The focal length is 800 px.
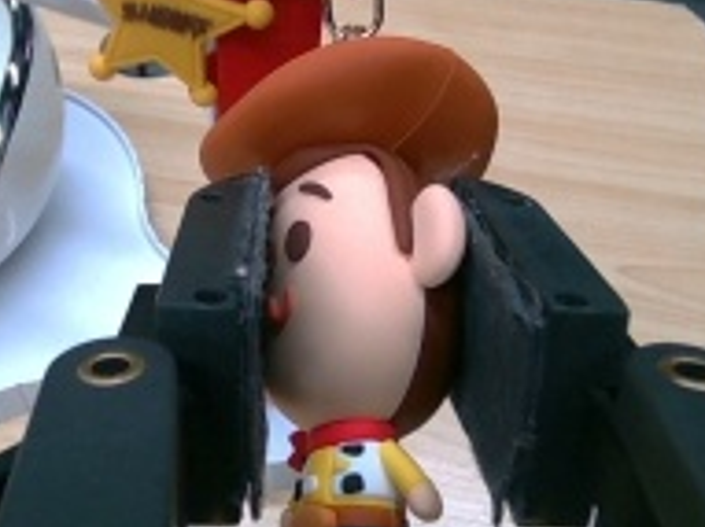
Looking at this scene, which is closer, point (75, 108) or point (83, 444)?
point (83, 444)

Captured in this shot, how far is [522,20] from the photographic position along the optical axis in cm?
38.0

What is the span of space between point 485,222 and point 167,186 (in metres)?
0.227

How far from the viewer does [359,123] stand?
0.102m

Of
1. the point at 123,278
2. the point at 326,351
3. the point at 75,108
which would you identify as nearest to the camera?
the point at 326,351

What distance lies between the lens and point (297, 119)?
10.1 centimetres

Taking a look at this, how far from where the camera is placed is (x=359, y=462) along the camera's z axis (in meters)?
0.085

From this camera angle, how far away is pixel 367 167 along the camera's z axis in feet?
0.330

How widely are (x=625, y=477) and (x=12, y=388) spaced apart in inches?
7.97

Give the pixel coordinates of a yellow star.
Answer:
(164,16)

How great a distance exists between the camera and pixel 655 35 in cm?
37.5

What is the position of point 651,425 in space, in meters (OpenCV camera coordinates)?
(0.024, 0.013, 0.069)

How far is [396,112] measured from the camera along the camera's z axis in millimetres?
102

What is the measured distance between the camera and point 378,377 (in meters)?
0.090

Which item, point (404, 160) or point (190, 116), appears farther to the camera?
point (190, 116)

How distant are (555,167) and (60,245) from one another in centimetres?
18.7

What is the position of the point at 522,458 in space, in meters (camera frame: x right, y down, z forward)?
(0.017, 0.019, 0.082)

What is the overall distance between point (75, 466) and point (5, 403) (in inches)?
7.67
